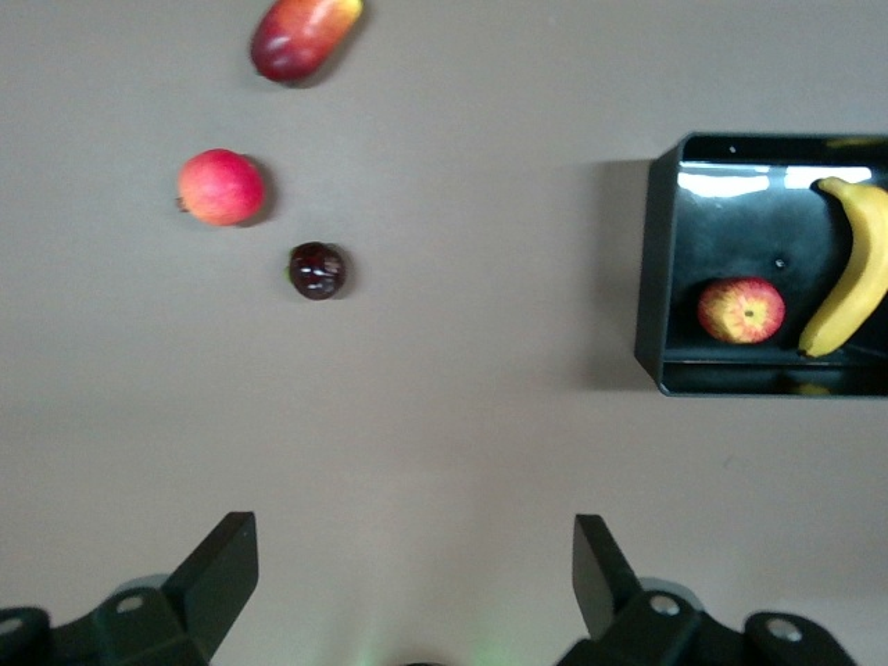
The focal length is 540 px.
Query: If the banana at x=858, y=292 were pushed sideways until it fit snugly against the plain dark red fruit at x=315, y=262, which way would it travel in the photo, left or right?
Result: left
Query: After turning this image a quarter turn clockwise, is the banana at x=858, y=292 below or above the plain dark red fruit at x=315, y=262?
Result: below
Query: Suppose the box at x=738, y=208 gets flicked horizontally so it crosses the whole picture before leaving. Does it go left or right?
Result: left
